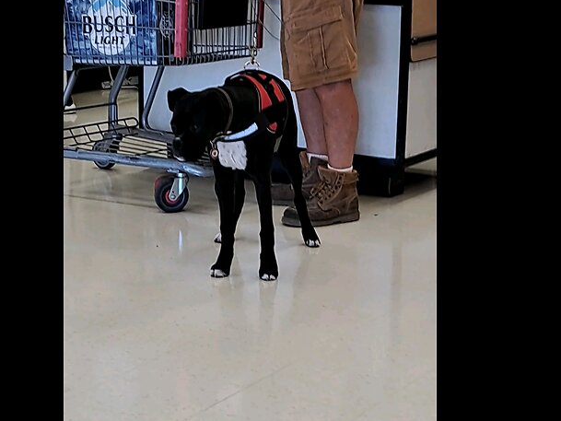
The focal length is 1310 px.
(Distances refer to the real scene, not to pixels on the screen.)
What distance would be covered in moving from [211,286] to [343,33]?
1.09 m

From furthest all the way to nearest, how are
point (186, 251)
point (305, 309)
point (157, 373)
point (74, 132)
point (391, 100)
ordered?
point (74, 132) → point (391, 100) → point (186, 251) → point (305, 309) → point (157, 373)

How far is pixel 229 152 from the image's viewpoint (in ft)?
11.5

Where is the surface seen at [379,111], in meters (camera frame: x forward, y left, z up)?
(4.74, -0.36, 0.36)

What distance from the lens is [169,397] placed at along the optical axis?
2.65m

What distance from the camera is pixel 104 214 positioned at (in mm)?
4437

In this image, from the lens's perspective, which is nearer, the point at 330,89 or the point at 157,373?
the point at 157,373

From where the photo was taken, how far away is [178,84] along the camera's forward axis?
5.23 metres

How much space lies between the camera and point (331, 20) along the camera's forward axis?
4180 mm

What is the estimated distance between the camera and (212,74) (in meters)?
5.07

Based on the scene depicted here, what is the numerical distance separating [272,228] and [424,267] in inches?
19.4

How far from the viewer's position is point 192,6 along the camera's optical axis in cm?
433

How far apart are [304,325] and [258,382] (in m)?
0.47

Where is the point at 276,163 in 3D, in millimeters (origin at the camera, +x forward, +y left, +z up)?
(4890, 14, 176)

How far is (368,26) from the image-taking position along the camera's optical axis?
15.4 ft

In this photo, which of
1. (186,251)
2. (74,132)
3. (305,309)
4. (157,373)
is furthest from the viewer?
(74,132)

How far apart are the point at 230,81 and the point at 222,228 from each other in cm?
41

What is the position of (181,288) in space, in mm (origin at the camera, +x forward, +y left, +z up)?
(3534, 269, -212)

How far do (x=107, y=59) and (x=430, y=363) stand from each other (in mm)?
1982

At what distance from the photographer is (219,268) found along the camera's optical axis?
3.64m

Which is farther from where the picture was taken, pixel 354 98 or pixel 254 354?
pixel 354 98

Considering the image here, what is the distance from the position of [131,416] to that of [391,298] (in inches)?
43.5
